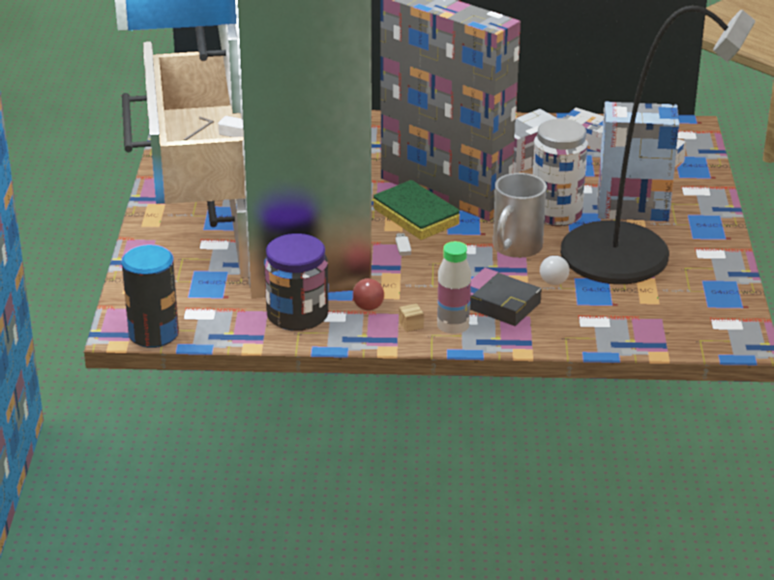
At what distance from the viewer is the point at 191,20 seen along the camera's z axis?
216.8cm

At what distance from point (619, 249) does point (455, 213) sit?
0.798 ft

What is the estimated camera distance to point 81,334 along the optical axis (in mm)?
3446

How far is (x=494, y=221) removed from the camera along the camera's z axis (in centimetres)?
246.2

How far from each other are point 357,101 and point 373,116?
58.2 cm

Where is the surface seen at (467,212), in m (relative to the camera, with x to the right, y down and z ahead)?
(0.118, -0.114, 2.561)

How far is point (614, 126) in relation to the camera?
246.6 cm

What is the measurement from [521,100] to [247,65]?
102.6 cm

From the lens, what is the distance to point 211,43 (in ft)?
10.09

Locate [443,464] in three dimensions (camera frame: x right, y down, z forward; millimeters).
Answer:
(100, 310, 3115)

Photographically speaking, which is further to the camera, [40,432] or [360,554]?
[40,432]

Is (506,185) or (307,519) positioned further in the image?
(307,519)

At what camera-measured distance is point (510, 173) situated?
8.339 feet

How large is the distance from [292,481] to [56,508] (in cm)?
40.8

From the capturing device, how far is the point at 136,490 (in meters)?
3.05

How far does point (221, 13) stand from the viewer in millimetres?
2168
